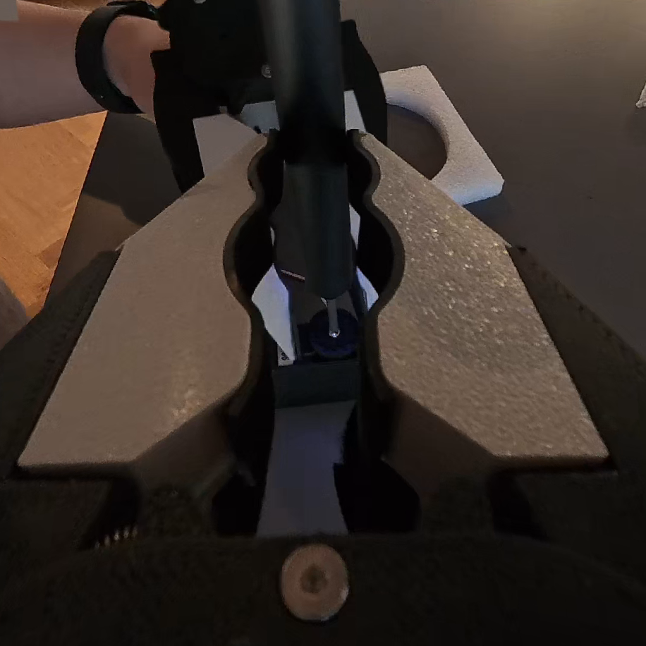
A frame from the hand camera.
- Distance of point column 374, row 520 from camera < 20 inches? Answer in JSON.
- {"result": true}
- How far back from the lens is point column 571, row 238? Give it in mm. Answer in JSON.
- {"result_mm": 309}
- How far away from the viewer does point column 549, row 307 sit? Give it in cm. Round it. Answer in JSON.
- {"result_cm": 9}
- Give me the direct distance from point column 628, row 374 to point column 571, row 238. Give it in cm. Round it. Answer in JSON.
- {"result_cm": 26}
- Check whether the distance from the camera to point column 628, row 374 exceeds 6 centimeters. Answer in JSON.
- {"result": true}
